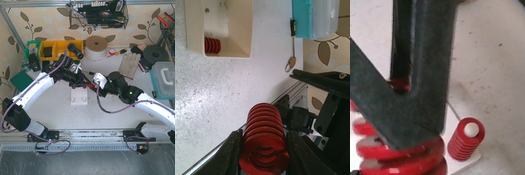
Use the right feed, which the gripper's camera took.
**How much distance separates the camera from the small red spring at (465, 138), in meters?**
about 0.291 meters

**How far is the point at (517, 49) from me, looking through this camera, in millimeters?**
about 458 millimeters

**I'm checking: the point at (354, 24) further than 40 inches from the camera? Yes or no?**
no

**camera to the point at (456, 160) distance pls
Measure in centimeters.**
about 33.1 centimeters

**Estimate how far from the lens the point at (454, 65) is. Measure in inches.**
about 16.5 inches

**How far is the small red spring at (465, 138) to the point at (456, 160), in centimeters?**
about 5.1 centimeters

